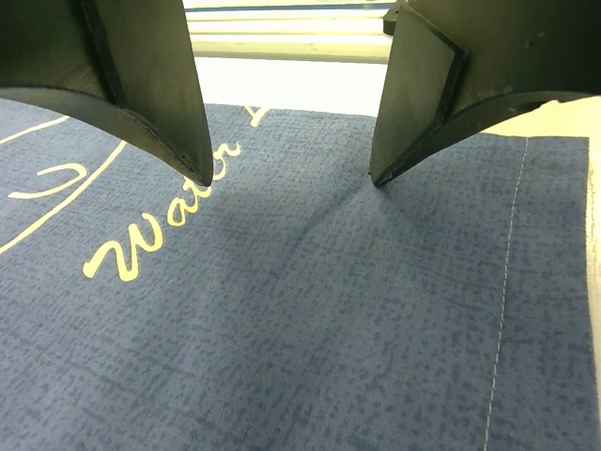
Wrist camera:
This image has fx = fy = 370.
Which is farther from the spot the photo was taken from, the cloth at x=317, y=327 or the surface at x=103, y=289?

the surface at x=103, y=289

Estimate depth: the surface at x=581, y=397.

0.081 m

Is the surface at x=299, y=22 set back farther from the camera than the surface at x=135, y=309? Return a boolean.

true

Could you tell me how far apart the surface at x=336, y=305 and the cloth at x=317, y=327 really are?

0.009 m

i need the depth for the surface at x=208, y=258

0.131 m

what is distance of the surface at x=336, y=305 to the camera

0.108 m

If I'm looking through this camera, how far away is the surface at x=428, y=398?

0.086 m

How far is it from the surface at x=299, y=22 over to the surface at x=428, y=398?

0.294 m

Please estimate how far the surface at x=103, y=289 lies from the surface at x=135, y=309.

0.018 m

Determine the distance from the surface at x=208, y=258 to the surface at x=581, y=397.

0.110 m

